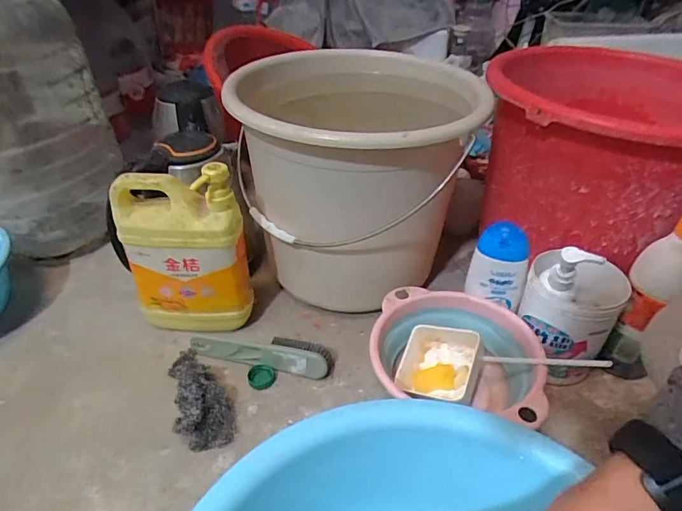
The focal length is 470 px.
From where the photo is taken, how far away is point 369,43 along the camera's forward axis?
121.8 centimetres

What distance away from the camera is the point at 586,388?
0.583 meters

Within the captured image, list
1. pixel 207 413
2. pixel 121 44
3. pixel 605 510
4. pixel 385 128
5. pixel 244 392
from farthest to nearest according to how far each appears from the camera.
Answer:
pixel 121 44, pixel 385 128, pixel 244 392, pixel 207 413, pixel 605 510

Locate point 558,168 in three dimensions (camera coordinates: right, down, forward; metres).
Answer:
(0.257, -0.103, 0.560)

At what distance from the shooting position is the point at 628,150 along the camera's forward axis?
0.507 m

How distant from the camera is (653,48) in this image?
1208 mm

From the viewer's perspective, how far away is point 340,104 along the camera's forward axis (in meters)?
0.793

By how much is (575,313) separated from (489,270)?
0.352 feet

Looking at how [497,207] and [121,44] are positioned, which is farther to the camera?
[121,44]

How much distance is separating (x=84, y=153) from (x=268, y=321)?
477 millimetres

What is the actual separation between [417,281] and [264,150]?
30.3 centimetres

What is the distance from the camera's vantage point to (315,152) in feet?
1.624

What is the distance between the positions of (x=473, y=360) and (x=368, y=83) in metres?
0.451

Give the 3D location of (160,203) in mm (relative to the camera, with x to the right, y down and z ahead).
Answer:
(-215, -62, 563)

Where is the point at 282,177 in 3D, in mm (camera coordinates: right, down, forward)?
(-68, -92, 557)

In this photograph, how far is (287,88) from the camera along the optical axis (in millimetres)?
779

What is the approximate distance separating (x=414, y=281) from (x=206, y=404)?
34.0 centimetres

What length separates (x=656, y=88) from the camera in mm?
704

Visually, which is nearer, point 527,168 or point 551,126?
point 551,126

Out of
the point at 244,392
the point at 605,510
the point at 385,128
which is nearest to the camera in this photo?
the point at 605,510

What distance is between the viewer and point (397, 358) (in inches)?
23.29

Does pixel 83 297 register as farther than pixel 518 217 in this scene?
Yes

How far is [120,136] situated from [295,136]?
0.695 metres
